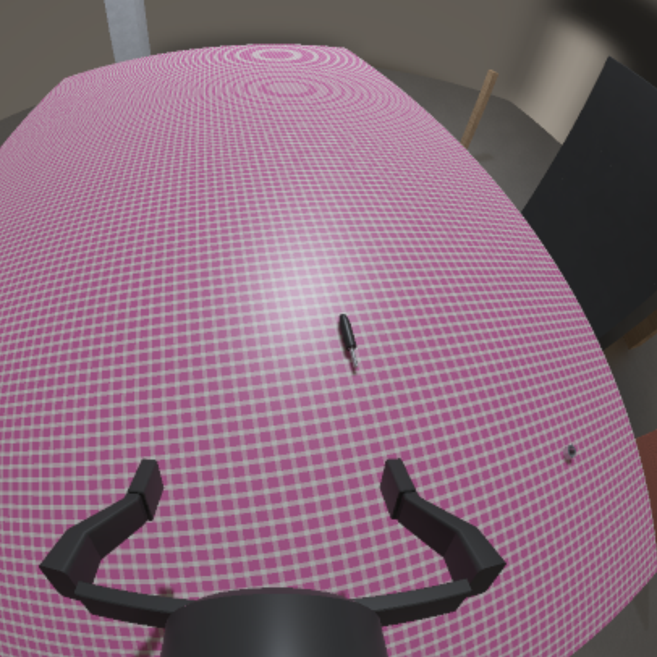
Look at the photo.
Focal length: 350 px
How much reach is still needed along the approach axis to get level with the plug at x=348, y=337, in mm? Something like 142mm.
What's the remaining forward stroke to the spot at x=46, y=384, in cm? Approximately 11.3cm.
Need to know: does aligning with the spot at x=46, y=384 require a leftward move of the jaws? Yep.
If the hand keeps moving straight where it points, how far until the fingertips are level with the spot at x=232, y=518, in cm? Close to 4.2cm.
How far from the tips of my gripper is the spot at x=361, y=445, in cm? Around 11.6cm to the spot at x=361, y=445.
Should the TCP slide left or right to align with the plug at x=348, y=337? That's right.
